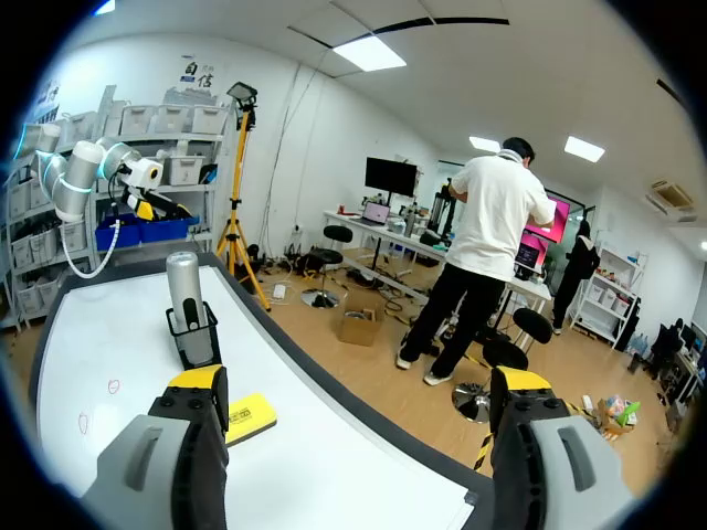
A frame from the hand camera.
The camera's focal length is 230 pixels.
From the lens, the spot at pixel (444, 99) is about 2.58 m away.
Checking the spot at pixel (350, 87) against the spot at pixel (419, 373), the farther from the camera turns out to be the spot at pixel (350, 87).
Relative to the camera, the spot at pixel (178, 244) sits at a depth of 1.61 m.
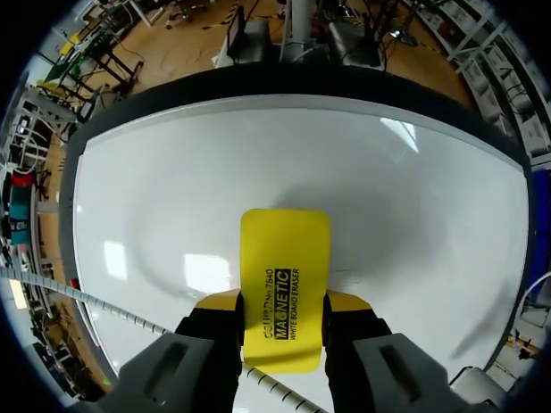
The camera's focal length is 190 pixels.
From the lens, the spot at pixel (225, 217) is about 0.15 m away.
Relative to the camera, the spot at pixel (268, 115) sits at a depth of 0.15 m.
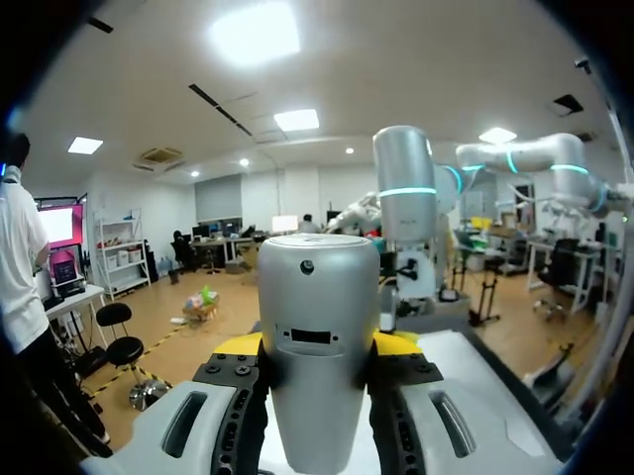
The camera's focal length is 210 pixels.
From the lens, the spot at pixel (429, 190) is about 0.28 m away.
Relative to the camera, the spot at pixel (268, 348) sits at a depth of 0.08 m.
